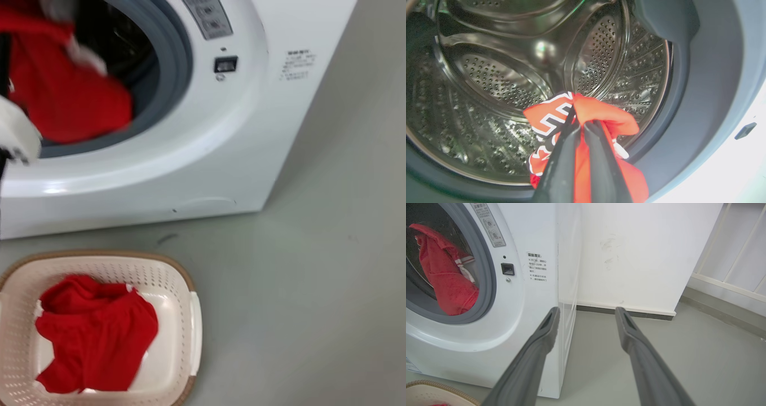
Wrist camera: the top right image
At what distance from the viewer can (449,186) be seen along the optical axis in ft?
0.473

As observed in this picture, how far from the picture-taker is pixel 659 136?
230mm

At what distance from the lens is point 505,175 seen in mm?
229

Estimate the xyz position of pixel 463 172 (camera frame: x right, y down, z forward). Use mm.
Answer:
(-158, 97, 174)

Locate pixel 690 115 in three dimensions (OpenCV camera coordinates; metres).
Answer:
(0.138, 0.023, 0.178)

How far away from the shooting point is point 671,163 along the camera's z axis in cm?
19.9

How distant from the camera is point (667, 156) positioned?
0.682ft

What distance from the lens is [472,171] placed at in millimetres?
189

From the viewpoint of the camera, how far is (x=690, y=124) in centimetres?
18.0

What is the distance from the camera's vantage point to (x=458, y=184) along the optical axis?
0.521ft

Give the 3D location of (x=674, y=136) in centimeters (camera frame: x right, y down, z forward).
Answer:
(13.3, 5.7, 20.5)

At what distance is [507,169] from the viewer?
0.241 meters
